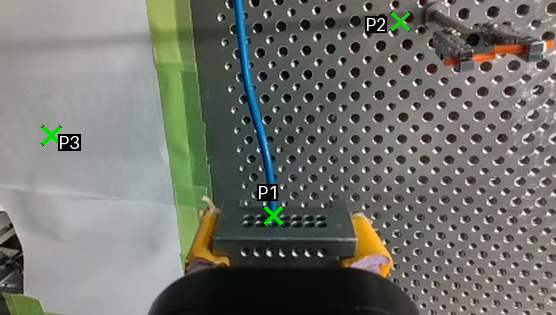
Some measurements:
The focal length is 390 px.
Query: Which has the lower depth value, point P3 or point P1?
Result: Looks like point P1.
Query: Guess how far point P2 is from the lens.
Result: The depth is 30.6 centimetres.
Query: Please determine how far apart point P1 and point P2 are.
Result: Just about 24.1 centimetres.
